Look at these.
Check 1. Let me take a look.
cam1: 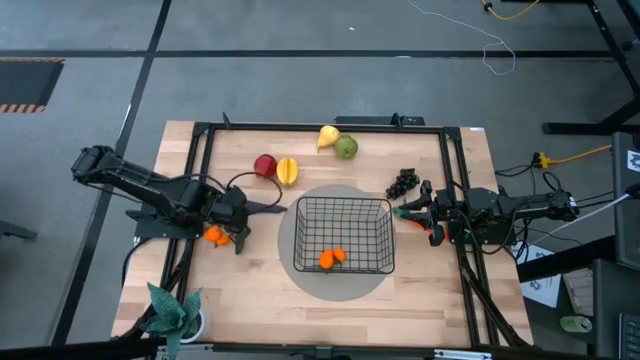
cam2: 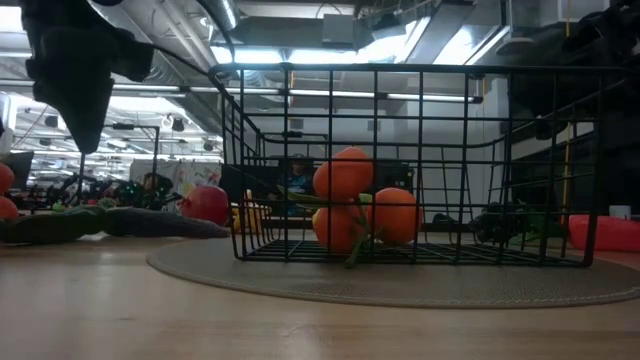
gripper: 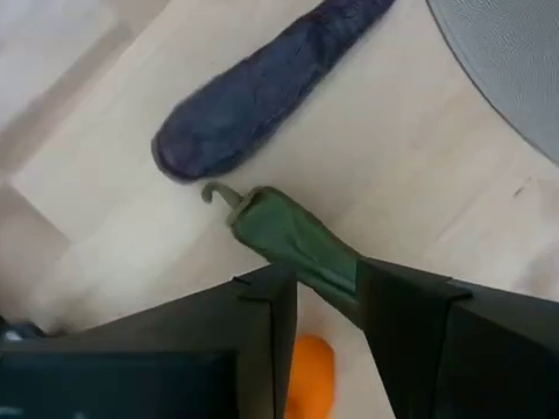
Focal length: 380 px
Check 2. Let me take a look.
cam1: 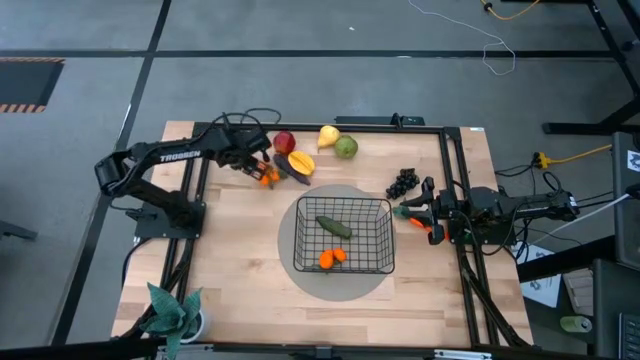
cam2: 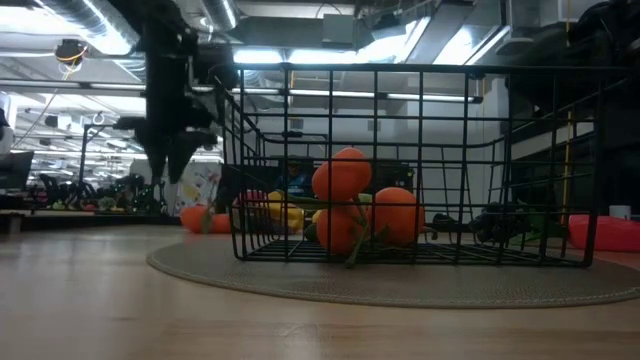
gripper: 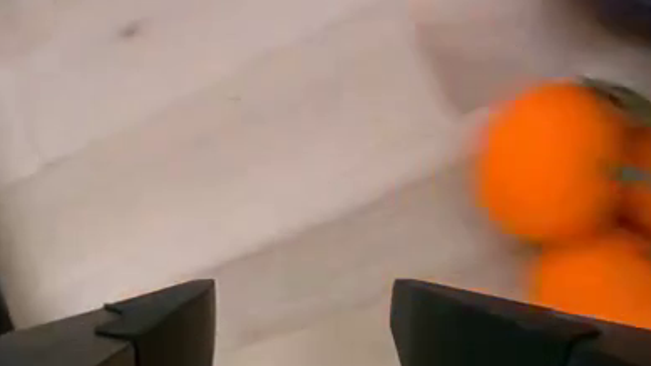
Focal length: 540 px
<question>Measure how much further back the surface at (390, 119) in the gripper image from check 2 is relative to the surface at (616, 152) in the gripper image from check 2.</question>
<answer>1.6 inches.</answer>
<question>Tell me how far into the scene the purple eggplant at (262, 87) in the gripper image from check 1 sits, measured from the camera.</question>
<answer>7.8 inches.</answer>
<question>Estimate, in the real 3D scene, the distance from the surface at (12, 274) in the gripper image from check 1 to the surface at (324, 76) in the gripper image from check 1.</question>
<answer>8.6 inches.</answer>
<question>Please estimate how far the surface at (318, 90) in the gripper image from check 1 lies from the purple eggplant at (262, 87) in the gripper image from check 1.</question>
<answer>1.6 inches.</answer>
